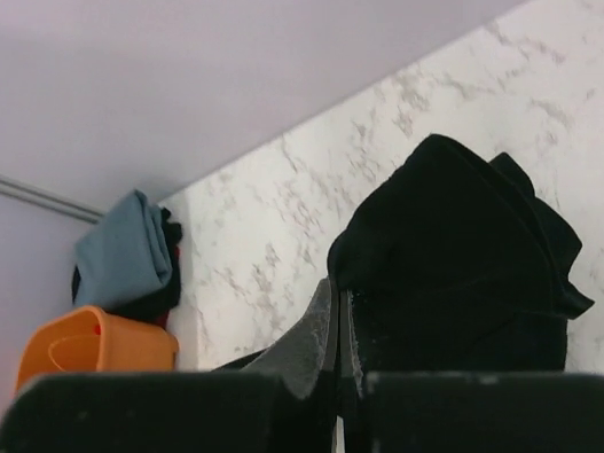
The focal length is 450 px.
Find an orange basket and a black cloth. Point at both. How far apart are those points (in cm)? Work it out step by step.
Orange basket: at (89, 340), depth ~ 90.4 cm
Black cloth: at (146, 310), depth ~ 87.6 cm
Offset across the image ~ 14.5 cm
Depth offset = 90.4 - 87.6 = 2.8 cm
Straight-line distance = sqrt(offset across the image**2 + depth offset**2) = sqrt(14.5**2 + 2.8**2) = 14.8 cm
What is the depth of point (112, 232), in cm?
91.0
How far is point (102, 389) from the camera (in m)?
0.033
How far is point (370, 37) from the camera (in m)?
0.704
